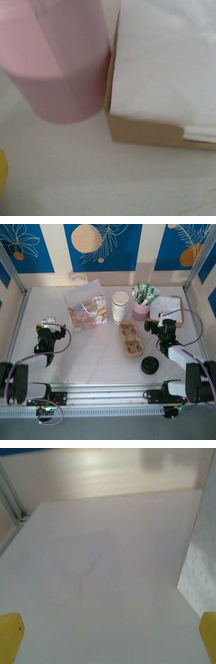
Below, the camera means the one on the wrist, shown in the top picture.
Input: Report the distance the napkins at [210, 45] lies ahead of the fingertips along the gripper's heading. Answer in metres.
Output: 0.146
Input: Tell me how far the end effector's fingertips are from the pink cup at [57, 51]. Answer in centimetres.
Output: 9.4
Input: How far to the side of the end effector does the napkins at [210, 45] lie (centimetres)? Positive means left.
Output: -9.0
